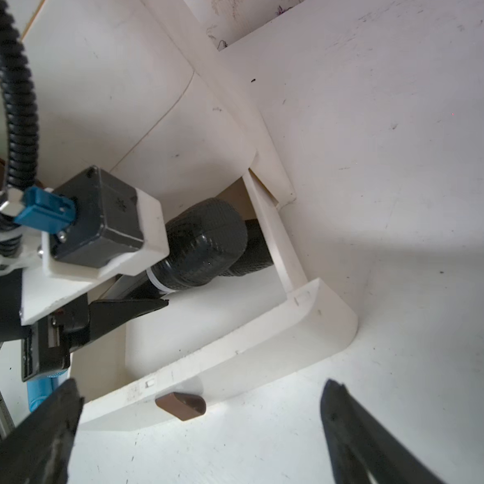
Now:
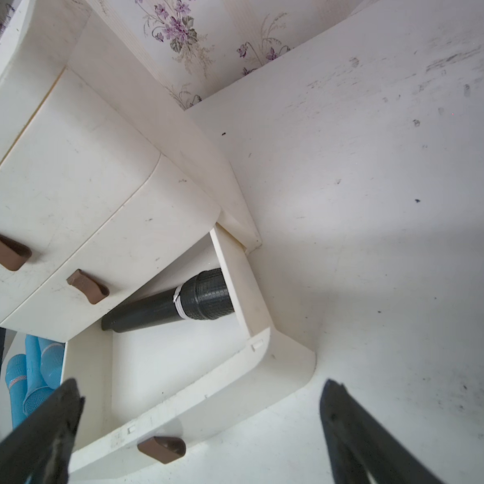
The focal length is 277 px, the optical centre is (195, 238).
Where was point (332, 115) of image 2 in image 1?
[388, 51]
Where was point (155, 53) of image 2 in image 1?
out of view
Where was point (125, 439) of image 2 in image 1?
[143, 393]
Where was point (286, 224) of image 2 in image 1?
[326, 176]
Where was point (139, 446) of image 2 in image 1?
[157, 401]
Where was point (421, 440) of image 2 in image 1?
out of view
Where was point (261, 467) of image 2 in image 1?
[289, 432]
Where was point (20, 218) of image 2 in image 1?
hidden
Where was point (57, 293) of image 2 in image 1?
hidden
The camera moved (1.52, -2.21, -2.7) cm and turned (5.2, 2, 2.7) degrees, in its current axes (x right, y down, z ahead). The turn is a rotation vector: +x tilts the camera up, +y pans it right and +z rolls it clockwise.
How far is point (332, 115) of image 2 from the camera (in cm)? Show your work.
In image 1: (388, 51)
Lens distortion: small, but non-square pixels can throw off triangulation
Estimated depth: about 32.2 cm
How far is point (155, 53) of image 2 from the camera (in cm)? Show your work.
In image 1: out of view, so can't triangulate
Estimated depth: about 55.7 cm
